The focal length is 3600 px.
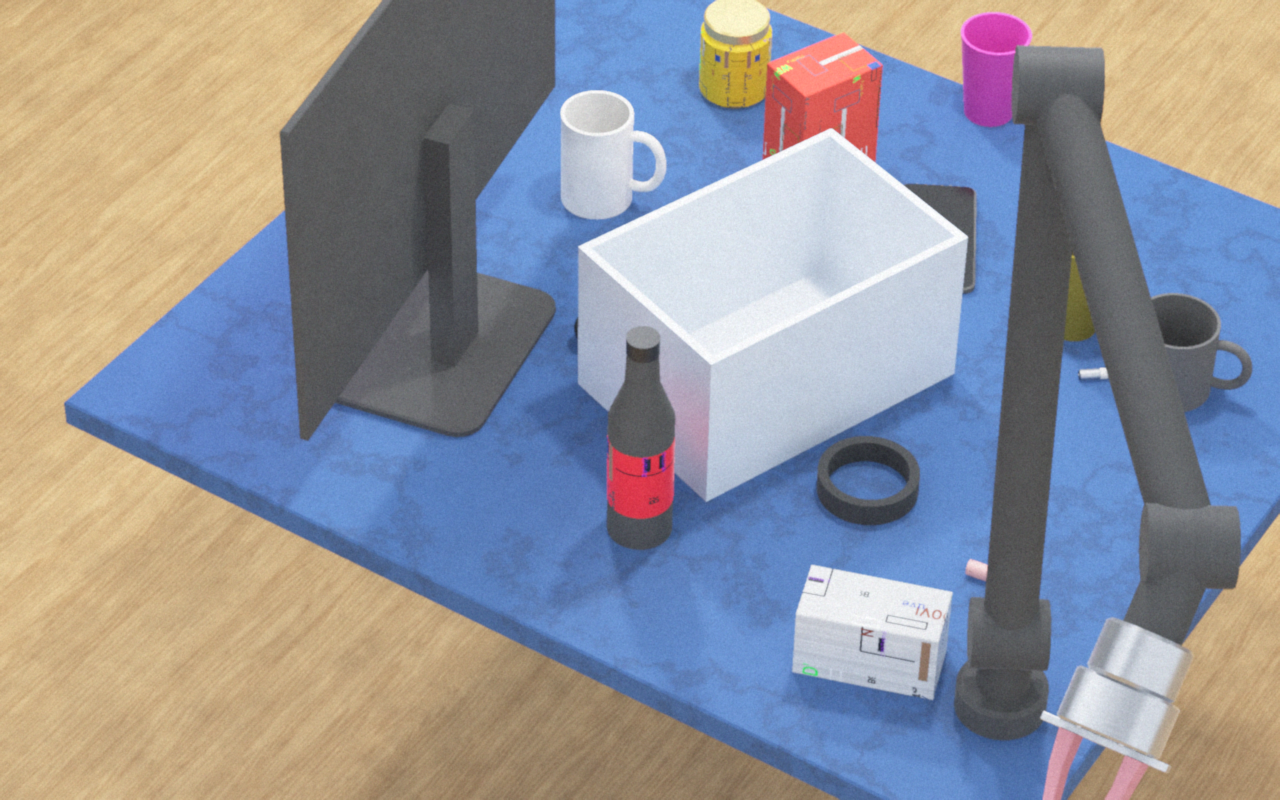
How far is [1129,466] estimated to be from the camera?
3.35 meters

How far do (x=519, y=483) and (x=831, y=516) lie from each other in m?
0.29

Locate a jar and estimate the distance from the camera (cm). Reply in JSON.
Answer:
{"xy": [735, 53], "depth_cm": 369.1}

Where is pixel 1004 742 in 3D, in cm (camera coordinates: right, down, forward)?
(31.4, 29.5, 309.8)

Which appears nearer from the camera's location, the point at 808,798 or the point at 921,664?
the point at 921,664

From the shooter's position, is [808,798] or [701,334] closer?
[701,334]

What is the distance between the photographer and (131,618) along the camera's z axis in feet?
13.29

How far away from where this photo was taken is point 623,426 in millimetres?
3172

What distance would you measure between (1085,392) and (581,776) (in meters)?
0.79

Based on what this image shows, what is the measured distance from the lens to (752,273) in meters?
3.49

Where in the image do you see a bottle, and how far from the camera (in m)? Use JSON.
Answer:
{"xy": [640, 449], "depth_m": 3.180}

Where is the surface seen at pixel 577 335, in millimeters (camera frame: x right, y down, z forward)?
(-60, -62, 3452)

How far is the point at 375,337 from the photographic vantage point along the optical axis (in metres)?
3.28

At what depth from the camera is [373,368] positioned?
11.239ft

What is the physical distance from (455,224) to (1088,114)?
2.502 feet

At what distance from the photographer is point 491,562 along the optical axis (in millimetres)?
3250

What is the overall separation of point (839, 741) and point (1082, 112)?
63.8 centimetres

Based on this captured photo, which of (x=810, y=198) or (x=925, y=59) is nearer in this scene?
(x=810, y=198)

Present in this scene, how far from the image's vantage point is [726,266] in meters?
3.46
